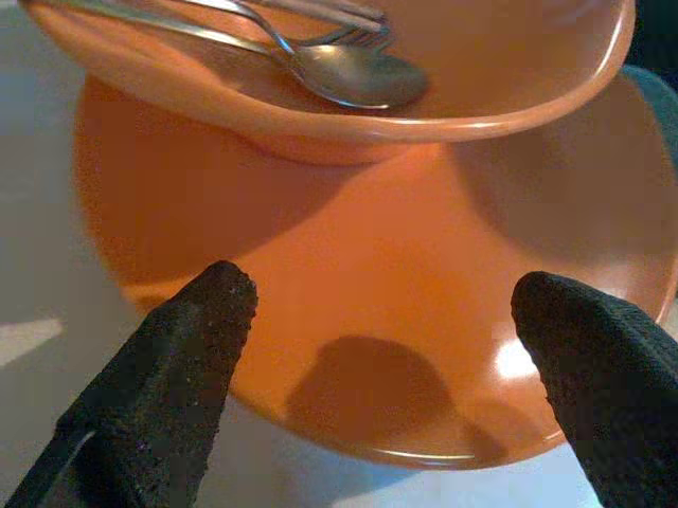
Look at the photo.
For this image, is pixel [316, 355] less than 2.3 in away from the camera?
nope
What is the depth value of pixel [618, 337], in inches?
2.7 in
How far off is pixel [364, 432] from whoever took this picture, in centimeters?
10.3 cm
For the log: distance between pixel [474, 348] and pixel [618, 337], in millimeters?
56 mm
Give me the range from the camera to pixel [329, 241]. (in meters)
0.141 m
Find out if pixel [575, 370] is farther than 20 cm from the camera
nope
